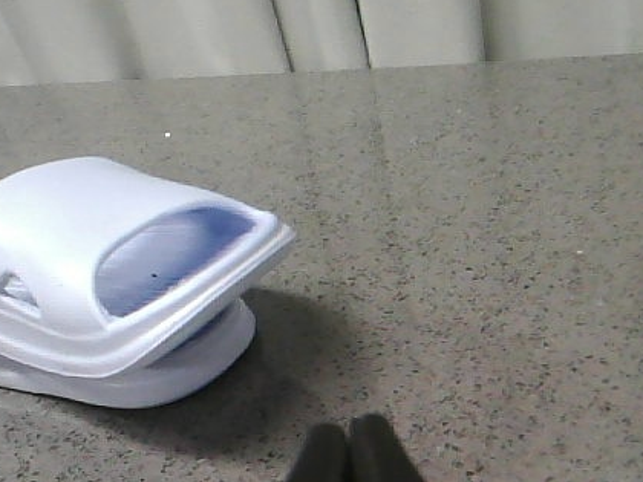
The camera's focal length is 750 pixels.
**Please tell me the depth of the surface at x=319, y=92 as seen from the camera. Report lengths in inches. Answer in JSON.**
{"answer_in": 24}

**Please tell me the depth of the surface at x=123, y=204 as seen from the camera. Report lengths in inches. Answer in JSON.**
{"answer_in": 11}

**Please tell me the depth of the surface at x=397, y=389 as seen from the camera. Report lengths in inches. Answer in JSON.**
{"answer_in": 12}

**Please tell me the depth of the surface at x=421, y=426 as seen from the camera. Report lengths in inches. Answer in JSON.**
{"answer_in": 11}

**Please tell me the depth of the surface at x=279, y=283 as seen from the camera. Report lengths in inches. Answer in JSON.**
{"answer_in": 15}

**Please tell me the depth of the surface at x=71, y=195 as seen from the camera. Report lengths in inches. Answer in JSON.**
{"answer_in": 12}

